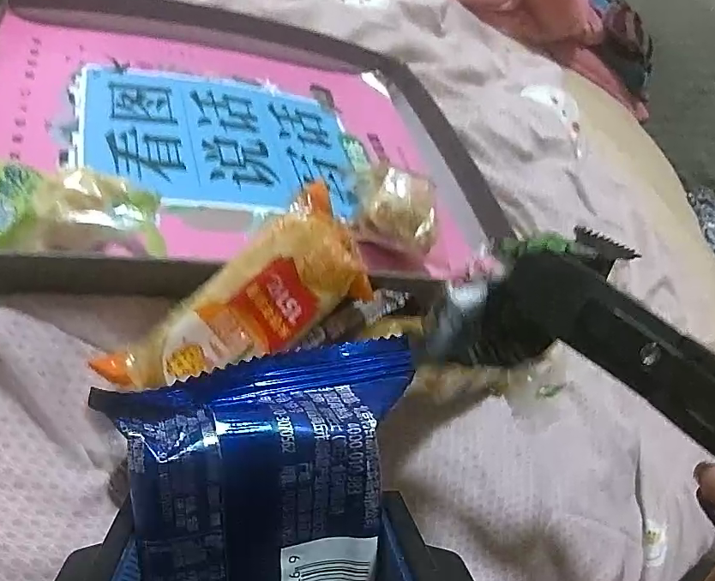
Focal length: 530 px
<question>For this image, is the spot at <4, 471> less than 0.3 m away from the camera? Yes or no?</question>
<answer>Yes</answer>
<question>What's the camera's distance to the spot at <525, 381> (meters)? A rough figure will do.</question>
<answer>0.27 m</answer>
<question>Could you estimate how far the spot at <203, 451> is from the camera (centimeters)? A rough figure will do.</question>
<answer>9 cm</answer>
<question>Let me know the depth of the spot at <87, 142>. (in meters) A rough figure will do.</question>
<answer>0.23 m</answer>
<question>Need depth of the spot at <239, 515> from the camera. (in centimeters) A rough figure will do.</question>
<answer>9 cm</answer>
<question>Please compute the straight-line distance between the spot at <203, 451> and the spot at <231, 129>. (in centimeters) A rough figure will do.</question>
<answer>24 cm</answer>
